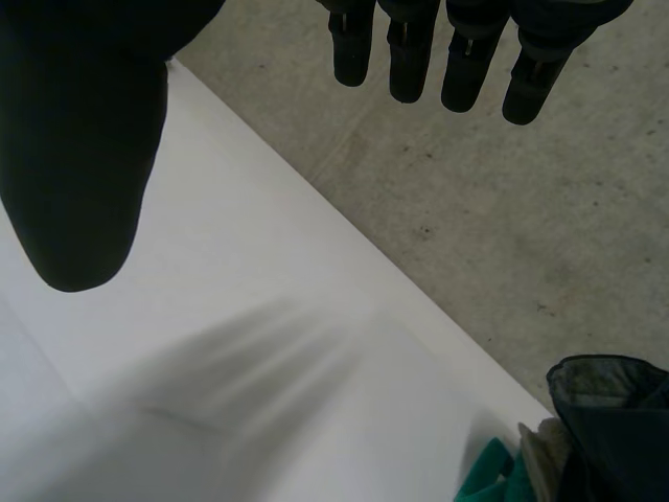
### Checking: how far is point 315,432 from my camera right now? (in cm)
I'd estimate 27.0cm.

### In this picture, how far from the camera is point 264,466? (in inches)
Maybe 8.9in.

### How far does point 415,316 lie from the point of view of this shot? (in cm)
About 55.6cm from the camera.

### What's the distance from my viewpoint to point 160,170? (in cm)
Its depth is about 40.7cm.

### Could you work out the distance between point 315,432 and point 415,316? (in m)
I get 0.313m.

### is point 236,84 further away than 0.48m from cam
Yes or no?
Yes

